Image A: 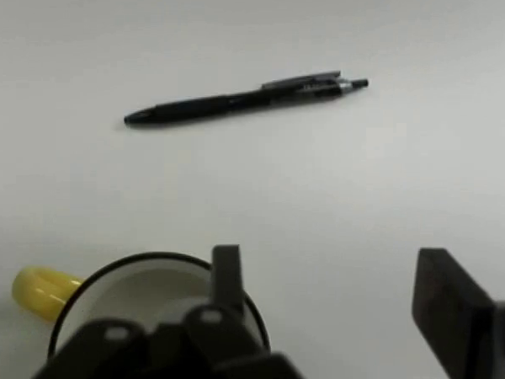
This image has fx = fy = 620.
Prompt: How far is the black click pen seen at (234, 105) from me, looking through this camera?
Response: 35.3 cm

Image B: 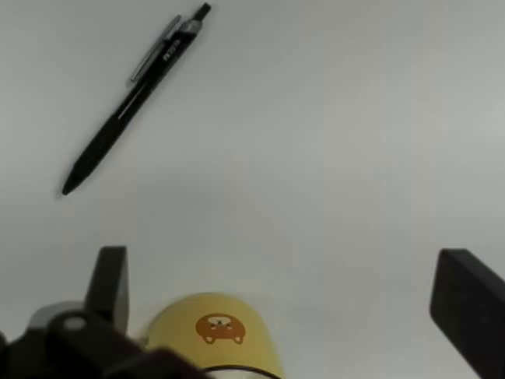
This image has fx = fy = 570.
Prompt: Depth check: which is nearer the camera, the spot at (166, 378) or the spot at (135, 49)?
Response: the spot at (166, 378)

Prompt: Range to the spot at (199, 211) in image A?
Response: 34.9 cm

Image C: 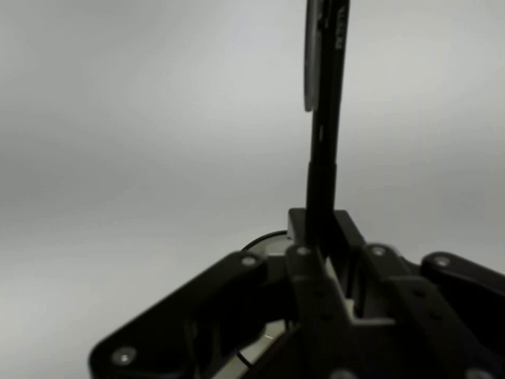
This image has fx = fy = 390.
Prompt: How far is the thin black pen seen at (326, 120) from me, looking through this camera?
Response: 14.3 cm

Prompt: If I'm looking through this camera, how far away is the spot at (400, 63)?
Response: 37.3 cm

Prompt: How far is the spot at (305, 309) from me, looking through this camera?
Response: 9.2 cm

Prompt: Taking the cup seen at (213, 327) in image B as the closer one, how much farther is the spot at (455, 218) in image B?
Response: 5.7 cm

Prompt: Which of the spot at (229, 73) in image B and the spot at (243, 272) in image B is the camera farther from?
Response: the spot at (243, 272) in image B

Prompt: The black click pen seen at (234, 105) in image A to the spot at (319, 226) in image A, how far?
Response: 8.4 cm

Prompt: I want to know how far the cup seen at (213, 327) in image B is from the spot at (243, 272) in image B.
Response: 5.4 cm

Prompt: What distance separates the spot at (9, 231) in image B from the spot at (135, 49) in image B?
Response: 13.9 cm

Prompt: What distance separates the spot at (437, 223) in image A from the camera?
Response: 36.1 cm

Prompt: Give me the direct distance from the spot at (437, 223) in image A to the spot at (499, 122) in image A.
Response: 6.9 cm

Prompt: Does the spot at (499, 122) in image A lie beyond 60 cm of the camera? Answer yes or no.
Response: no

